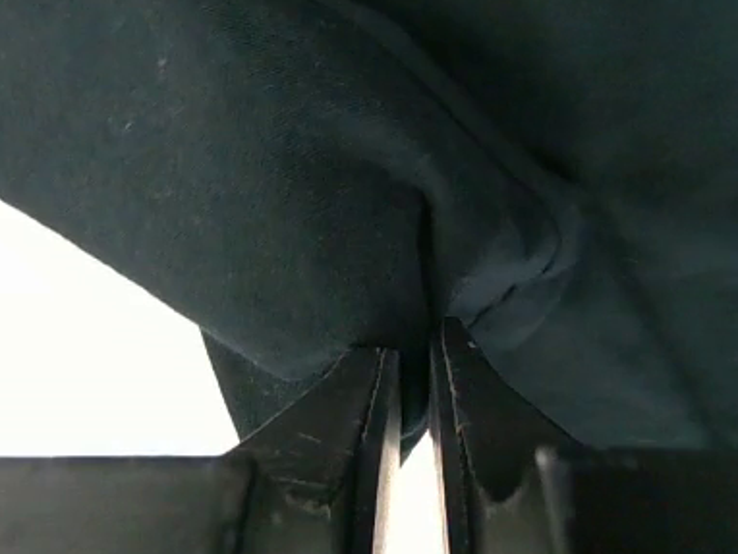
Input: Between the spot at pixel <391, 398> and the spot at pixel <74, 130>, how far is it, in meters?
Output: 0.098 m.
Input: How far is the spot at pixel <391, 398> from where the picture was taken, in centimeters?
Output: 11.9 cm.
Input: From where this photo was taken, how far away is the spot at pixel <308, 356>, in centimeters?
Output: 15.4 cm.
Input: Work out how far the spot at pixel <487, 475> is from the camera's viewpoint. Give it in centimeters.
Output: 7.0 cm.
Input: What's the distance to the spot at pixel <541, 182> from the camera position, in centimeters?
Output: 18.0 cm.
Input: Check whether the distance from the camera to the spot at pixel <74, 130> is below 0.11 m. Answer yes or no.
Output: No.
